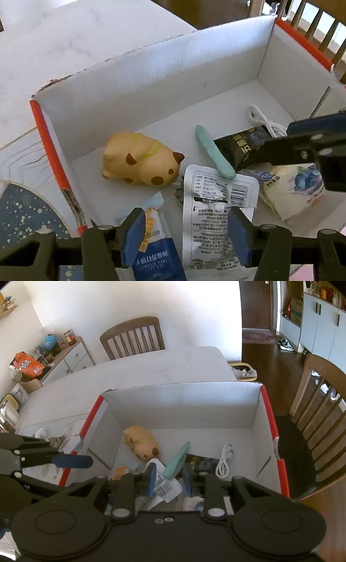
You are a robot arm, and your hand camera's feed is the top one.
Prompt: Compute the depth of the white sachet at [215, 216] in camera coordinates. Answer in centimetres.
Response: 22.8

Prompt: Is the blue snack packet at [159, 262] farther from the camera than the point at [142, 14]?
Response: no

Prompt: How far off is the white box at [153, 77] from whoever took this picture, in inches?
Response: 10.5

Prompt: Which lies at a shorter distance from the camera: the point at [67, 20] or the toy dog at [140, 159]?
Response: toy dog at [140, 159]

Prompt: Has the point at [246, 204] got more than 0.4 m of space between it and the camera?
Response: no

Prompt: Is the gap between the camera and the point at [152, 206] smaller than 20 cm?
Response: no

